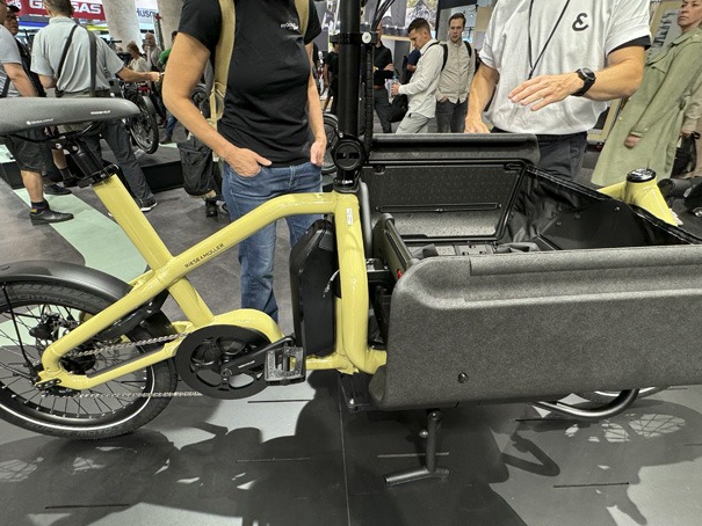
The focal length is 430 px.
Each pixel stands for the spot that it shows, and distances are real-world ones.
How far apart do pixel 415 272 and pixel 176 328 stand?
92 cm

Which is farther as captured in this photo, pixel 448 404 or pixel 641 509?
pixel 641 509

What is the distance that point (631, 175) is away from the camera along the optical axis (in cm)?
143

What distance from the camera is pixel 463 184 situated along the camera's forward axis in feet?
5.63

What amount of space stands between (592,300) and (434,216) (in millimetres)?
956

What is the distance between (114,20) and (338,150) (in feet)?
29.8

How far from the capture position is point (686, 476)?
143 centimetres

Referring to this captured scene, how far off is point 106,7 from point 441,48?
7.13 meters

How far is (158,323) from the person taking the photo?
1.33 meters

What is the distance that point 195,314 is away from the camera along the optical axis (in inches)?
51.9

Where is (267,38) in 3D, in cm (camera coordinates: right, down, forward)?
(-25, -67, 126)

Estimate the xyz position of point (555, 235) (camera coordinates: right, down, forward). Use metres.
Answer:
(0.75, -0.10, 1.62)

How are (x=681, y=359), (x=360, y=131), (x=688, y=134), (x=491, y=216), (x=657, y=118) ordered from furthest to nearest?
(x=688, y=134)
(x=657, y=118)
(x=491, y=216)
(x=360, y=131)
(x=681, y=359)

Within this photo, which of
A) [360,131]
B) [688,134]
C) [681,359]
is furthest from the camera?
[688,134]

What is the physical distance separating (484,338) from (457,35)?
471cm

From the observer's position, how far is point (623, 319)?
88 cm

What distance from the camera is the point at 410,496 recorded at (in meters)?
1.33

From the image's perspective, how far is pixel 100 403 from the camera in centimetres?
162

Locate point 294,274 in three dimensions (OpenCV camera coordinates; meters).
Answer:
(-0.16, 0.03, 1.18)

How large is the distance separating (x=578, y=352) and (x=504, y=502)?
27.0 inches

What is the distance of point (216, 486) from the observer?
1340mm

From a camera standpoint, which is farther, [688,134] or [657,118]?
[688,134]
